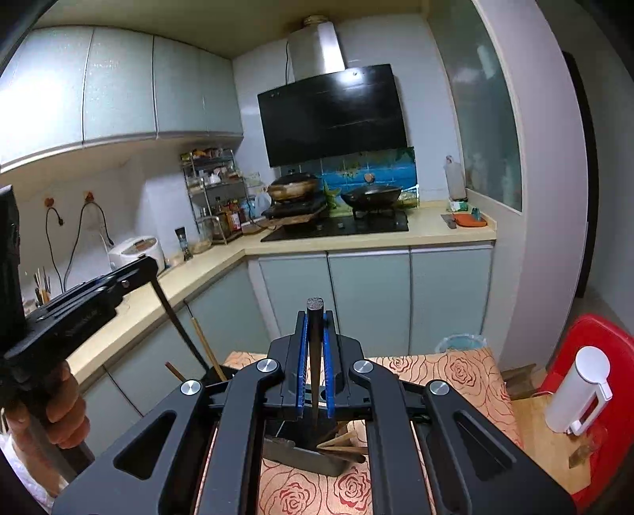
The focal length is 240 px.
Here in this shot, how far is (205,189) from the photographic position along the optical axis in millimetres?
1246

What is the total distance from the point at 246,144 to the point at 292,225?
0.728 meters

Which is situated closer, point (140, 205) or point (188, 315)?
point (188, 315)

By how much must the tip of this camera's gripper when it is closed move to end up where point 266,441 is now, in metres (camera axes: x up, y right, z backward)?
(-0.208, -0.066, -0.127)

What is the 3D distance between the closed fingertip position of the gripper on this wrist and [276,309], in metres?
1.220

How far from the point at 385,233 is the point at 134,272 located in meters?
0.996

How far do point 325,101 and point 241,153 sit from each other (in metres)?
0.732

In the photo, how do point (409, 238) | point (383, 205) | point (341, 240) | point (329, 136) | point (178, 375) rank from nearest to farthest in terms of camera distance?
point (178, 375) < point (409, 238) < point (341, 240) < point (383, 205) < point (329, 136)

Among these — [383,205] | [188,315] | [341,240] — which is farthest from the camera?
[383,205]

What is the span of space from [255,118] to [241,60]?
1.745 feet

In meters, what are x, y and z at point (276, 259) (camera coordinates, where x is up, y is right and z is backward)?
(0.001, -0.186, -1.177)

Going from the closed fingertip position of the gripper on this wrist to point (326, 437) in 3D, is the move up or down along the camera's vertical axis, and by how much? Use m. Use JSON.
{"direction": "down", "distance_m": 0.191}

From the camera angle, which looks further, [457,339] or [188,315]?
[457,339]

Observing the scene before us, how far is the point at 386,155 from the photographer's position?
1327 millimetres

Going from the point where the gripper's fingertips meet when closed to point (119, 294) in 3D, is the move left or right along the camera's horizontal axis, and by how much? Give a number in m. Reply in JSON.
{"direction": "left", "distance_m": 0.128}

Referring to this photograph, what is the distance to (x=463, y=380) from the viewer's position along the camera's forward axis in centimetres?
37.9

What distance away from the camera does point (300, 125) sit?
4.227ft

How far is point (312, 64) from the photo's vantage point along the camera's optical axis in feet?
3.723

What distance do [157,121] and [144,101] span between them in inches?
5.49

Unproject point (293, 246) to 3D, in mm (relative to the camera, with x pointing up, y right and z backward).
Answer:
(61, -98, -1123)

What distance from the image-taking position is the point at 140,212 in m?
1.076

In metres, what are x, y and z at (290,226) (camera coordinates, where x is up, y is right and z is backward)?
(0.196, -0.143, -1.419)

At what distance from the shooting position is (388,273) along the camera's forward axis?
3.360ft

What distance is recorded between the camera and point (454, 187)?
3.884ft

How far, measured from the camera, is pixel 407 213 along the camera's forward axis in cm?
129.0

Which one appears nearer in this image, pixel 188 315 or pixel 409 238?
pixel 188 315

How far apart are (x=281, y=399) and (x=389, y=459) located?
0.119 feet
